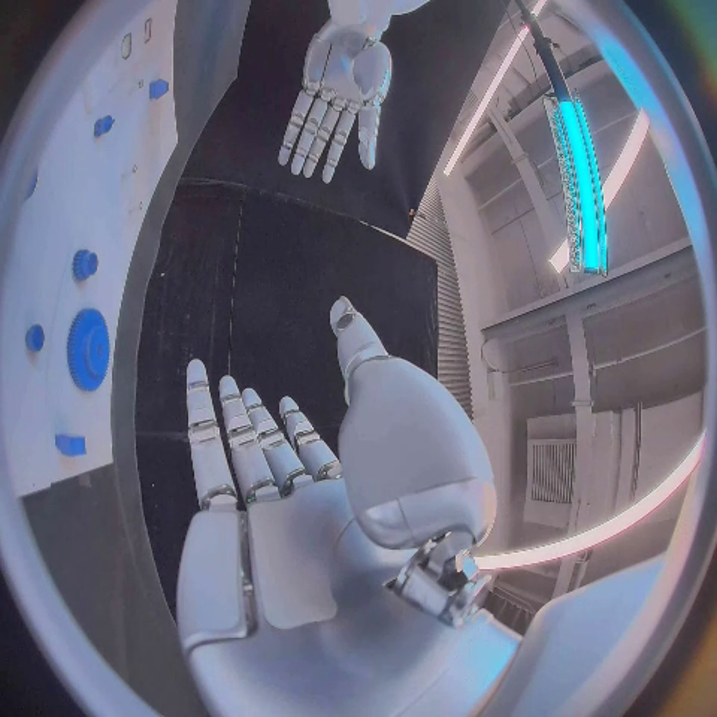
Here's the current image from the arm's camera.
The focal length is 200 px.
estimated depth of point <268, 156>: 637 millimeters.
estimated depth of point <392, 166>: 888 millimeters.
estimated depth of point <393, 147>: 806 millimeters.
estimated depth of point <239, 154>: 583 millimeters.
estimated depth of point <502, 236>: 2012 millimeters.
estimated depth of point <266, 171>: 670 millimeters.
